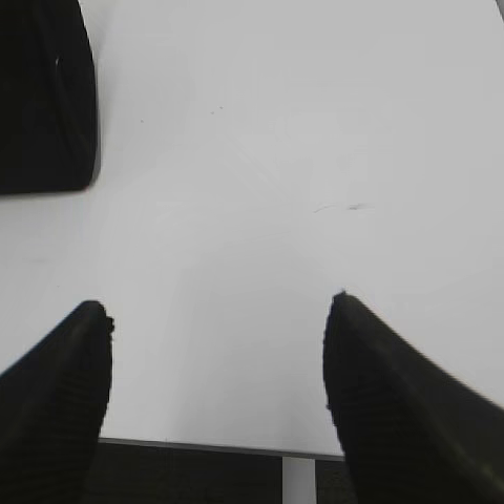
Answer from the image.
Q1. How far away is the black bag at <15, 130> from the hand's fingertips? In meters, please. Just the number.
A1. 0.280

